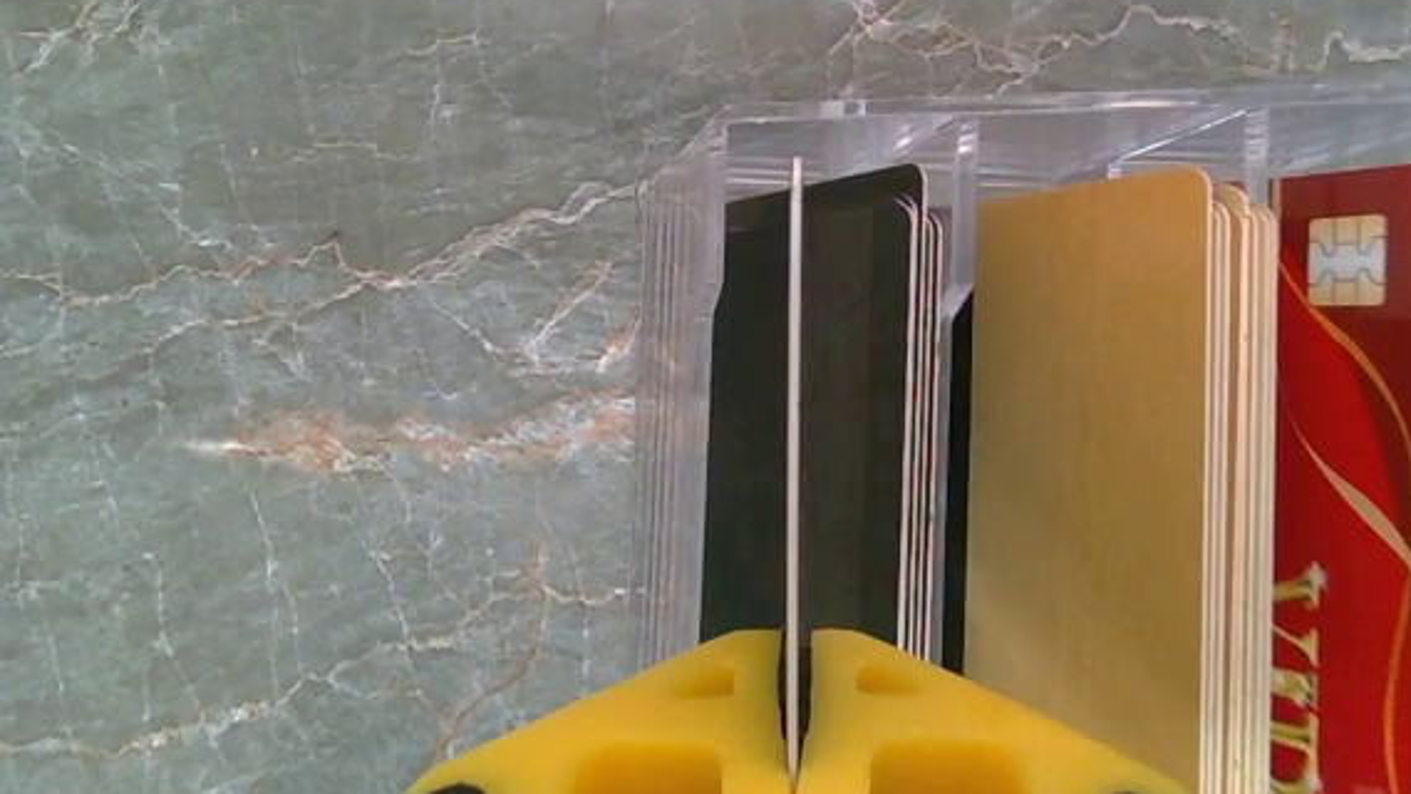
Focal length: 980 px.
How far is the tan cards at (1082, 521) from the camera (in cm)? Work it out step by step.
True span ≈ 3.8 cm
Opposite edges: (969, 519), (1274, 525)
Span in the image = √((1274 - 969)² + (525 - 519)²) = 305 px
Distance from the camera = focal length · true span / span in the image = 980 · 3.8 / 305 = 12.2 cm
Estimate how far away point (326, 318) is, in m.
0.180
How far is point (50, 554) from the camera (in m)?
0.181
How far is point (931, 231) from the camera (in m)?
0.122
